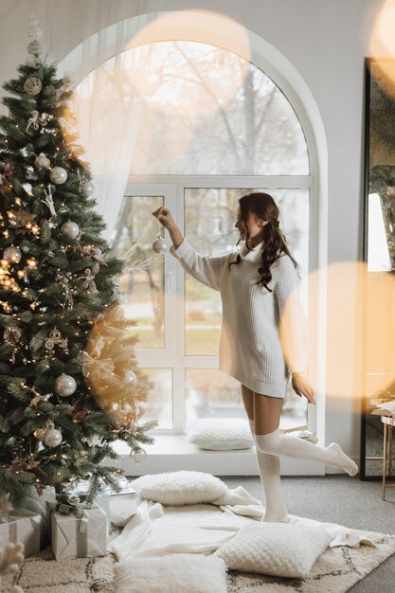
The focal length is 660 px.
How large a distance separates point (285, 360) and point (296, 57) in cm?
186

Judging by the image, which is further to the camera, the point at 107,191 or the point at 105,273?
the point at 107,191

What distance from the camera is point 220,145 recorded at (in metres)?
4.04

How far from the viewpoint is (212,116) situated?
403 centimetres

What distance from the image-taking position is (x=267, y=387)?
2.78m

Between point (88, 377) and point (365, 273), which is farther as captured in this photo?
point (365, 273)

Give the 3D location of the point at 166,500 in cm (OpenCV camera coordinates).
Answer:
(-15, 100, 321)

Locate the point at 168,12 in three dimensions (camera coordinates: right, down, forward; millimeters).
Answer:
(-163, -1576, 3664)

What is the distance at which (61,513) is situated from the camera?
267 centimetres

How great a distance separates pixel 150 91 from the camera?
3.99m

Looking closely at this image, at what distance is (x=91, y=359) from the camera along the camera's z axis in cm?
261

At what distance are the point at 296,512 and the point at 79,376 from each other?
4.34 ft

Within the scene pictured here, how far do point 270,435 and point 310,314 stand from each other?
4.65 ft

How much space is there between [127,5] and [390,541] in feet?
9.78

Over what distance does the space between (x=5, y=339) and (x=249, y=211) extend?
3.80ft

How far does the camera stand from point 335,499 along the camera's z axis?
339 centimetres

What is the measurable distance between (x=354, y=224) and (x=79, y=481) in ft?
6.89

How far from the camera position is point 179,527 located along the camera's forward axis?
2938mm

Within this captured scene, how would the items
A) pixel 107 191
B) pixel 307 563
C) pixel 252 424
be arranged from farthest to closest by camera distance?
pixel 107 191, pixel 252 424, pixel 307 563

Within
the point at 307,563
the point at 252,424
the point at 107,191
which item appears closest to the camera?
the point at 307,563

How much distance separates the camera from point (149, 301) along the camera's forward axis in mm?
4082

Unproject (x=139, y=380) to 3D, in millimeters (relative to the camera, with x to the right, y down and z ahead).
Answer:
(-241, 350, 2754)
